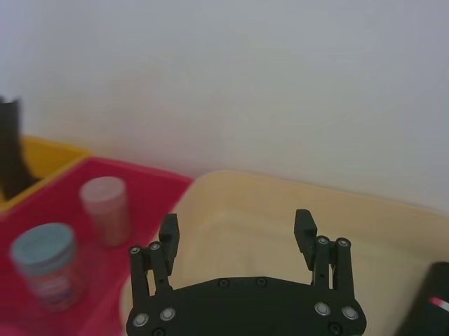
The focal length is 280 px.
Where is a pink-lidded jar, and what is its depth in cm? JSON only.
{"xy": [103, 196], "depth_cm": 32.0}
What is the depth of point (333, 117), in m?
0.321
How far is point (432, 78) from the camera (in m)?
0.266
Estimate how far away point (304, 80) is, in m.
0.309
